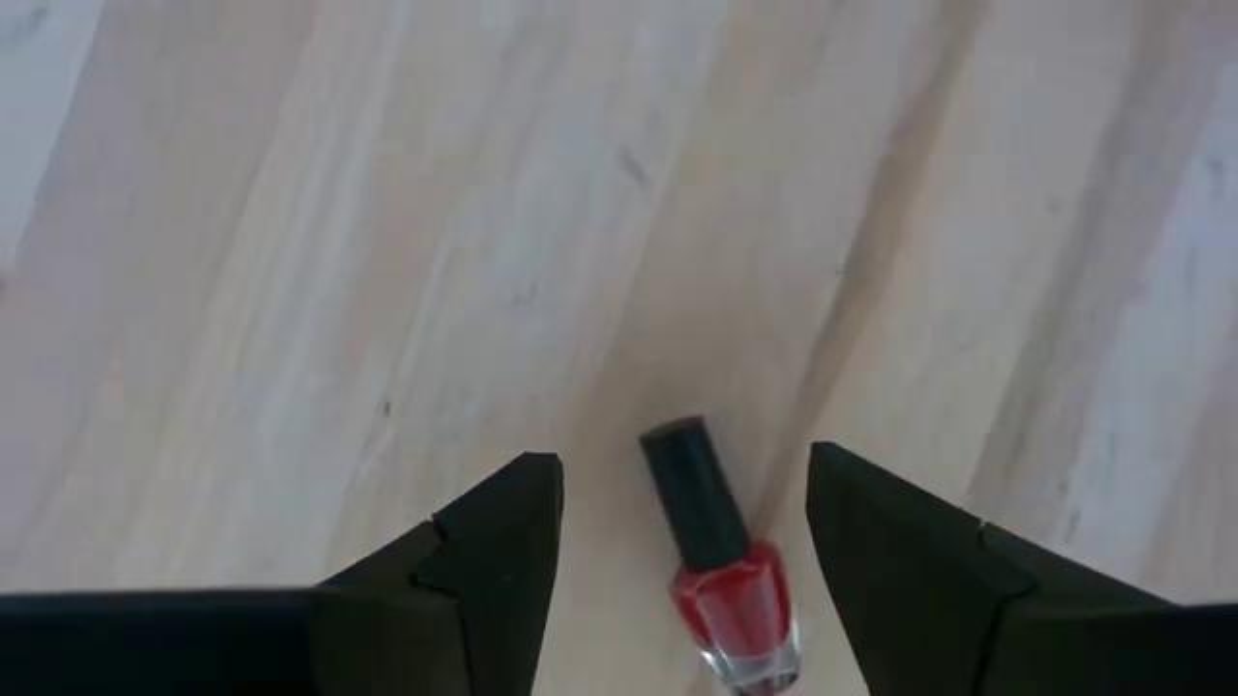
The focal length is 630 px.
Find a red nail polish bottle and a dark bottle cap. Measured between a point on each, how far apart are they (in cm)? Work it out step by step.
Red nail polish bottle: at (728, 588), depth ≈ 13.9 cm
Dark bottle cap: at (689, 480), depth ≈ 14.1 cm
Gap across the image ≈ 2.5 cm
Depth gap = 14.1 - 13.9 = 0.2 cm
Straight-line distance = √(gap across the image² + depth gap²) = √(2.5² + 0.2²) = 2.5 cm
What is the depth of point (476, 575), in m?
0.06
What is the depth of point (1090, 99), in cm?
15.4
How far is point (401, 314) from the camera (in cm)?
15.3
